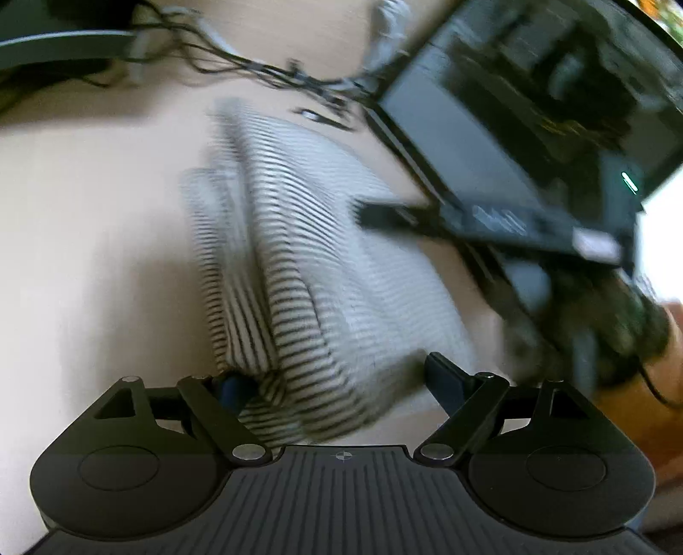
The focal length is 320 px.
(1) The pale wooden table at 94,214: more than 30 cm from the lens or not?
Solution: No
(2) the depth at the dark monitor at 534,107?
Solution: The camera is 27.6 cm from the dark monitor at 534,107.
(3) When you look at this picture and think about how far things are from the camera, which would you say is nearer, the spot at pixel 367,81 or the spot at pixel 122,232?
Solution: The spot at pixel 122,232 is closer to the camera.
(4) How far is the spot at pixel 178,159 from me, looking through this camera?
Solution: Around 20.3 cm.
